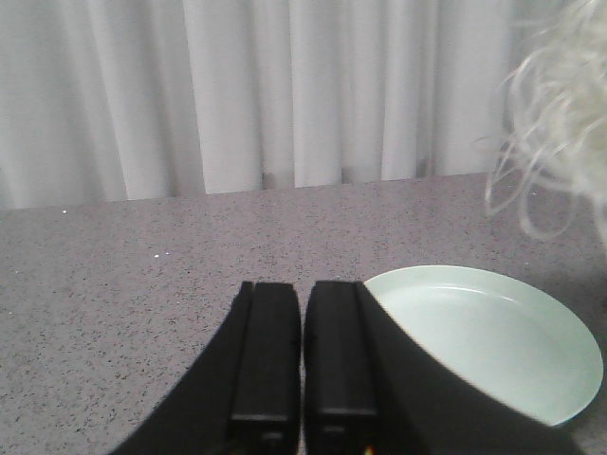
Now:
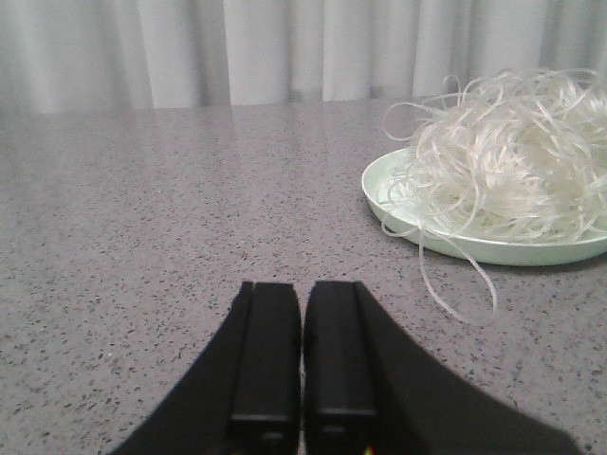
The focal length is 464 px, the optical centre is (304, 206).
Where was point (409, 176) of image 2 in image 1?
hidden
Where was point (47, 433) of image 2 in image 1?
out of view
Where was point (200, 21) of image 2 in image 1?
[172, 112]
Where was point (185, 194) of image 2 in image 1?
[160, 333]
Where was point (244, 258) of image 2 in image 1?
hidden
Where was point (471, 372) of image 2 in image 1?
out of view
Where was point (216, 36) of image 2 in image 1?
[189, 126]
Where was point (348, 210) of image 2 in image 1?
hidden
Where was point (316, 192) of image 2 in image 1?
hidden
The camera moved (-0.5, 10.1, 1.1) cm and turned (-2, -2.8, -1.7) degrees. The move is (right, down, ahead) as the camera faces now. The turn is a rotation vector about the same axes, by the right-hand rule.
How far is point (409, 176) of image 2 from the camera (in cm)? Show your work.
Same point in image 1: hidden, so can't triangulate
Depth ≈ 35.5 cm
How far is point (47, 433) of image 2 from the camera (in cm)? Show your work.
Same point in image 1: out of view, so can't triangulate
Depth ≈ 18.5 cm
